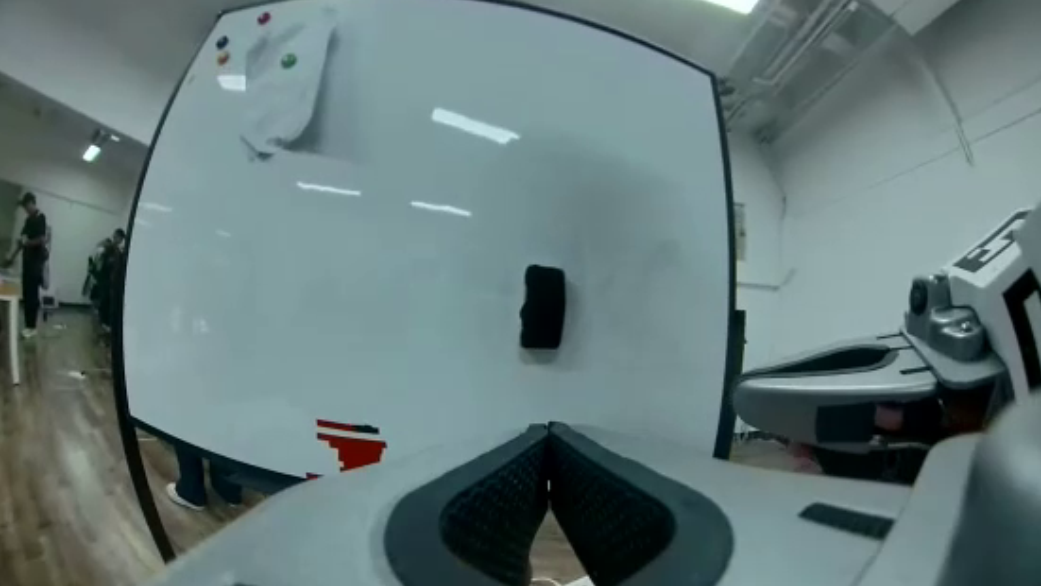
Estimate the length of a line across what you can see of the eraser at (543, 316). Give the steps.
Actual size ~ 11.8 cm
Edge pixels: (543, 265), (543, 352)
Size in the image = 352 - 265 = 87 px
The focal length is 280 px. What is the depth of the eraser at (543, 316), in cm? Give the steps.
Depth = focal length * actual size / size in the image = 280 * 11.8 / 87 = 38.0 cm
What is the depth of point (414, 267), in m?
0.374
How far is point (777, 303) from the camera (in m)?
2.246
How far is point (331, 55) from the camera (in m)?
0.352
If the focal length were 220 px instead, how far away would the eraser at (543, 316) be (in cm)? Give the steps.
Depth = focal length * actual size / size in the image = 220 * 11.8 / 87 = 29.8 cm
